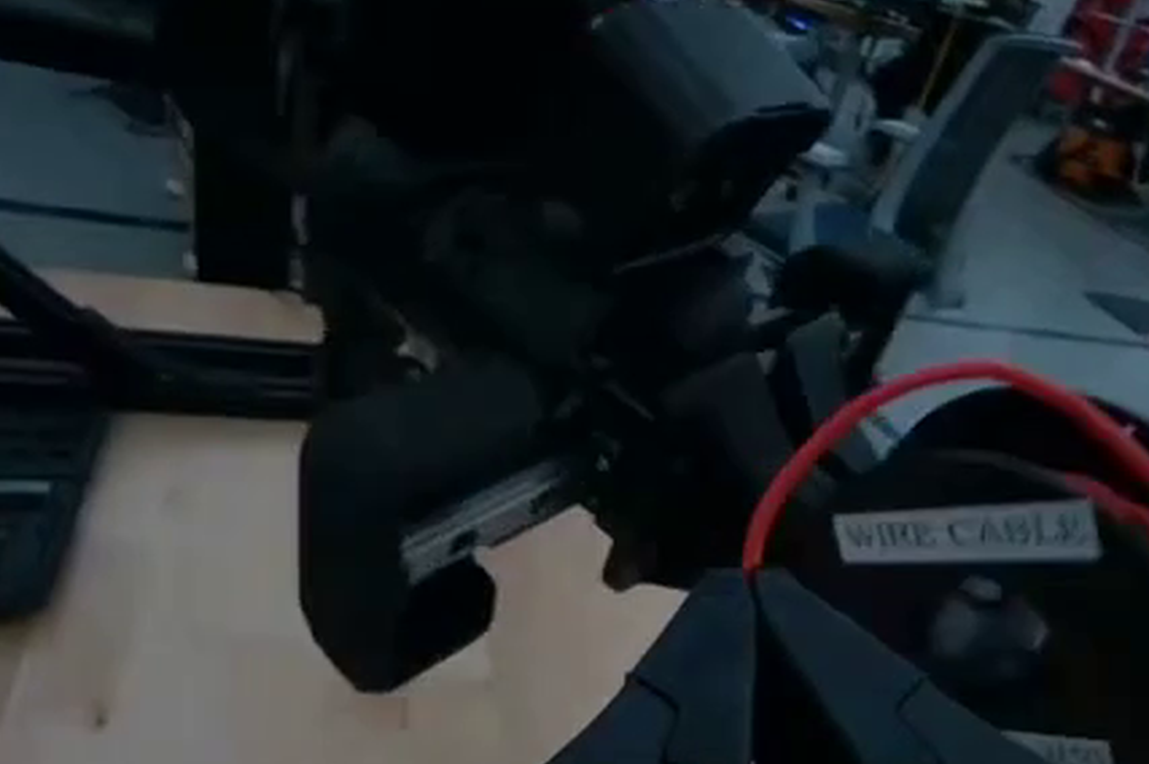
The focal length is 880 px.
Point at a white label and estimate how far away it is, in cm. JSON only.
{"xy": [959, 533], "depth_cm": 14.1}
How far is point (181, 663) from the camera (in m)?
0.42
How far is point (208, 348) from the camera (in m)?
0.60
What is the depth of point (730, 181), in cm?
19.5
